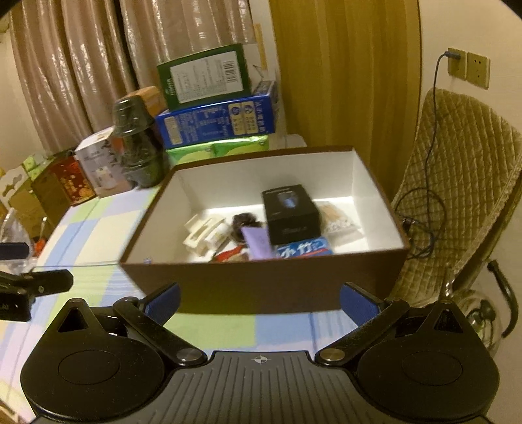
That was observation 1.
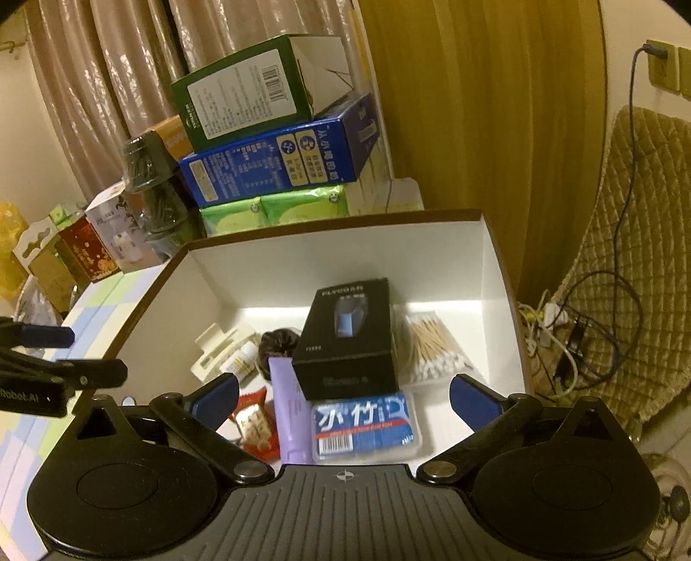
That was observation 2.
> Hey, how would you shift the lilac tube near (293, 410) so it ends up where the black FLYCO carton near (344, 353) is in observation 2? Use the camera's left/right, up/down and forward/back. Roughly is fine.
Right 4 centimeters, up 5 centimeters, back 2 centimeters
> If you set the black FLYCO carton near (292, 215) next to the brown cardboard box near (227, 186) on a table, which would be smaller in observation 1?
The black FLYCO carton
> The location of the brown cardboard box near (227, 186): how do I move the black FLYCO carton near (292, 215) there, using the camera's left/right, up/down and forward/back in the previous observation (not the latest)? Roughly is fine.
Left 11 centimeters, up 6 centimeters, forward 12 centimeters
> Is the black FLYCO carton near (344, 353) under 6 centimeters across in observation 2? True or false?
False
